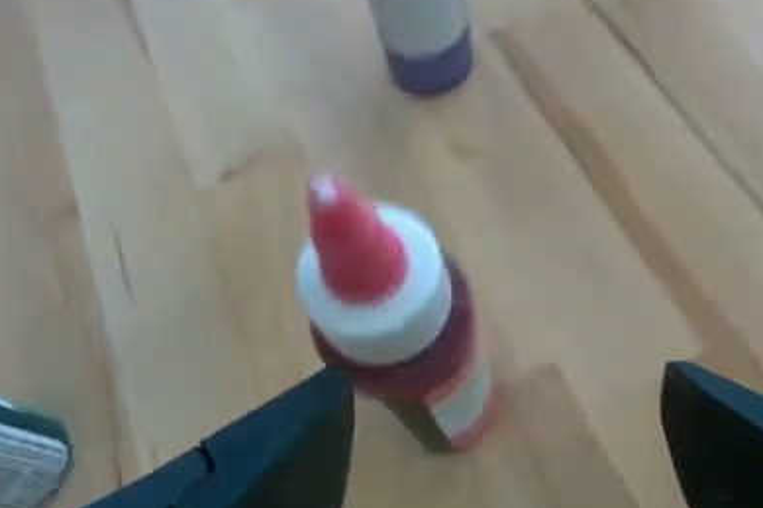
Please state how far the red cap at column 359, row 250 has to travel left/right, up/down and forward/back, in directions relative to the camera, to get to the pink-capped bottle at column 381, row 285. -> 0.003 m right / 0.006 m down / 0.007 m forward
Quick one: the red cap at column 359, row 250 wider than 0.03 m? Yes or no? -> no
